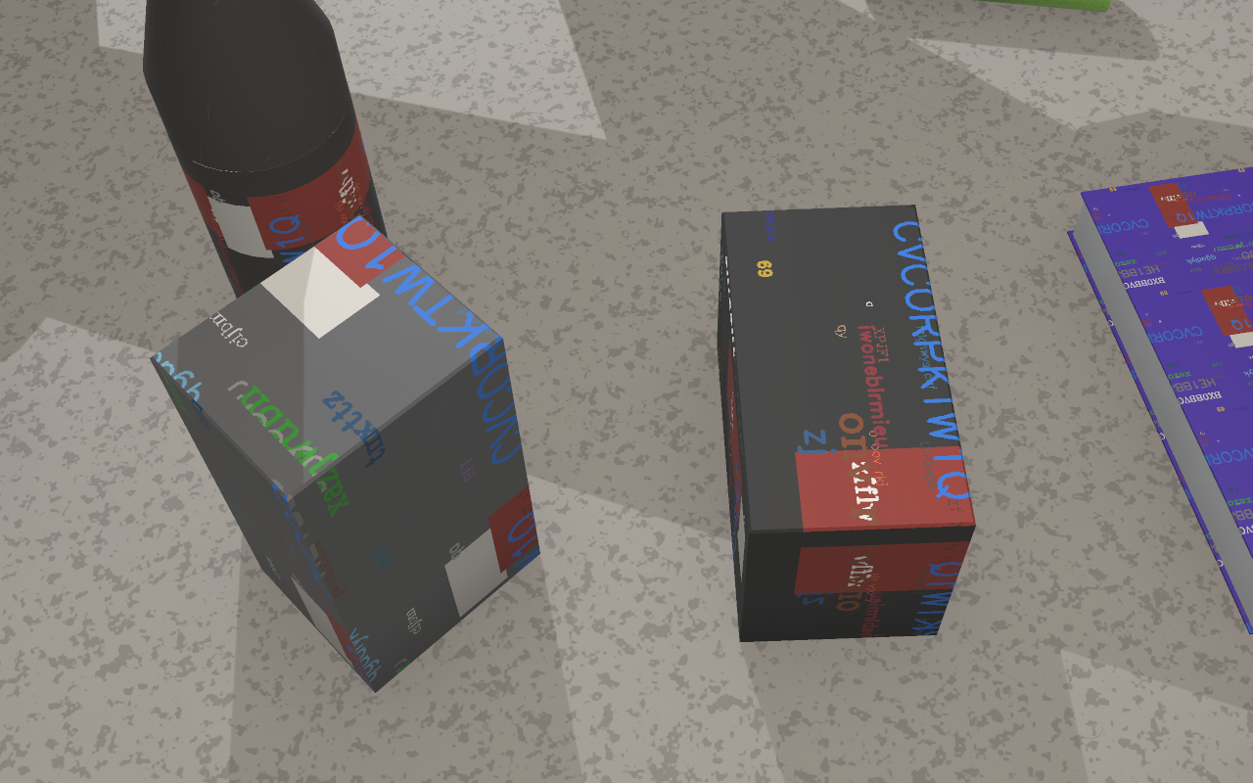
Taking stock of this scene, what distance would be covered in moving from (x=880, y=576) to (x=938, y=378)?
6.4cm

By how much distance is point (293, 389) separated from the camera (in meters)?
0.378

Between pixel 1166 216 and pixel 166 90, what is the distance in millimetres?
366

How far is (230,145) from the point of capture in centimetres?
43.3

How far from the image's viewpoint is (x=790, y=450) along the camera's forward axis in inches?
16.63

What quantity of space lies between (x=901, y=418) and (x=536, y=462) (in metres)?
0.146

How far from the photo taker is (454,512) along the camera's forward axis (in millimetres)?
428

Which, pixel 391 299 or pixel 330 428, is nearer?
pixel 330 428

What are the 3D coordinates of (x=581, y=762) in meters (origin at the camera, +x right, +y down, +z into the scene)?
(-0.014, 0.119, 0.449)

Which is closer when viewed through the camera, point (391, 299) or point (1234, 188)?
point (391, 299)

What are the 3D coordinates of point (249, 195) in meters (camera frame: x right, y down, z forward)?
(-0.121, -0.063, 0.451)

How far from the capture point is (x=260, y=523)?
42.1cm

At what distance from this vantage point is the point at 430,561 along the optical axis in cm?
43.5

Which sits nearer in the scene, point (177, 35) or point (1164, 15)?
point (177, 35)

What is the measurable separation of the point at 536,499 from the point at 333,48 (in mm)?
171

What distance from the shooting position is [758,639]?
0.469m

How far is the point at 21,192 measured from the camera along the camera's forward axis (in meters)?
0.598
